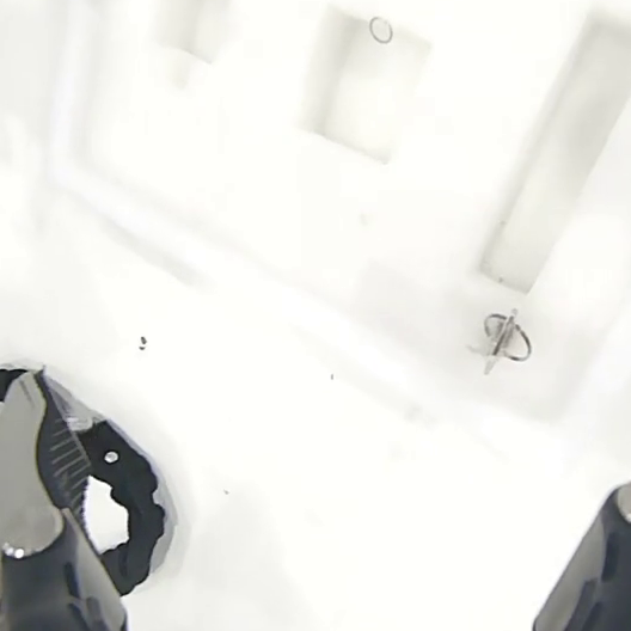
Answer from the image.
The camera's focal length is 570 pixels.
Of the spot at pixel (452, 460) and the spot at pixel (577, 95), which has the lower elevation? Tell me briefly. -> The spot at pixel (452, 460) is lower.
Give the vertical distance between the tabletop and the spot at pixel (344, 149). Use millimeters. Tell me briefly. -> Its height is 26 millimetres.
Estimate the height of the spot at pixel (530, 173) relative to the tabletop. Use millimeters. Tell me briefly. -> It's 26 millimetres up.
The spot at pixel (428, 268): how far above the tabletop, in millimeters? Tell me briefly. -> It's 28 millimetres up.
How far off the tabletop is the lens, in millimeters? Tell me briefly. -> It's 243 millimetres up.
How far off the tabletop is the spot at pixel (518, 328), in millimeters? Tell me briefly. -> It's 29 millimetres up.
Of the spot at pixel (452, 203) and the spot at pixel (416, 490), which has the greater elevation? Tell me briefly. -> The spot at pixel (452, 203) is higher.
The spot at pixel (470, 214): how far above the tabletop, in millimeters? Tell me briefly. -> It's 27 millimetres up.
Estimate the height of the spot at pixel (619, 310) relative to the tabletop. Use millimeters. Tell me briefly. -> It's 31 millimetres up.
